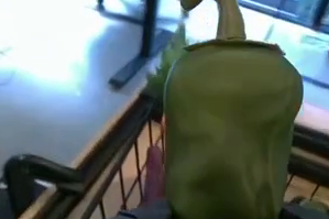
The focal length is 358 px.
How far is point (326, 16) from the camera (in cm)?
272.4
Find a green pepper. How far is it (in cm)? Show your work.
Position in the image: (235, 107)
Edge pixels: (164, 164), (287, 164)
Apparent size = 287 - 164 = 123 px
Physical size ~ 3.3 cm
Distance from the camera = focal length * physical size / apparent size = 358 * 3.3 / 123 = 9.6 cm
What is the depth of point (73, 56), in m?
1.969
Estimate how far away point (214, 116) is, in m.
0.088
